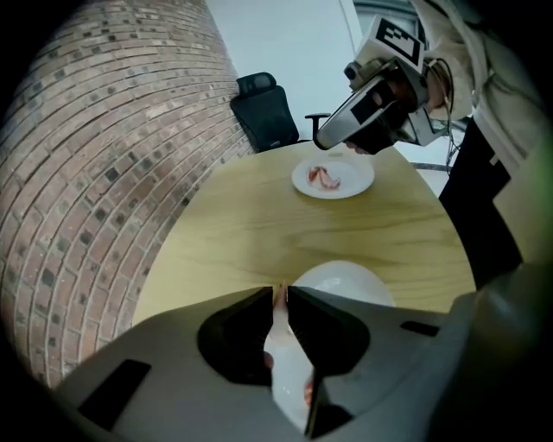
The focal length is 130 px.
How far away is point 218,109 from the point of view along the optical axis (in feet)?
2.19

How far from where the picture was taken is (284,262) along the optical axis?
16.5 centimetres

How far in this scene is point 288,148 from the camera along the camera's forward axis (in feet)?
1.26

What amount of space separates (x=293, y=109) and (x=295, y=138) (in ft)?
1.04

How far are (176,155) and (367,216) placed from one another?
28.90 inches

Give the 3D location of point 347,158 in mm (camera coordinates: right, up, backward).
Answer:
(147, 138, -243)

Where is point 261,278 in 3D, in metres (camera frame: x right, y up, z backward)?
(-0.024, -0.074, -0.162)

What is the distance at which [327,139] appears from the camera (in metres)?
0.13

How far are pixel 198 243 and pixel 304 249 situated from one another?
0.22 m

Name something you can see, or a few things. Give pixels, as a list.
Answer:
- brick wall [104, 172]
- pale pink shrimp [279, 297]

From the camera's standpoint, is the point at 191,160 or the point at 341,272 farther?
the point at 191,160

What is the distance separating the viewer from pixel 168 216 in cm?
45.0

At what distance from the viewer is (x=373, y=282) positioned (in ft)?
0.34

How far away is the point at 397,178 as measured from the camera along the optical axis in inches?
7.21

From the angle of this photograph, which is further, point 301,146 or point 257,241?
point 301,146

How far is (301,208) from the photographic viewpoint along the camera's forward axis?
0.21 meters

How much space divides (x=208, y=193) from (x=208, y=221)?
134mm

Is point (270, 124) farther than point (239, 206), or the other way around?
point (270, 124)
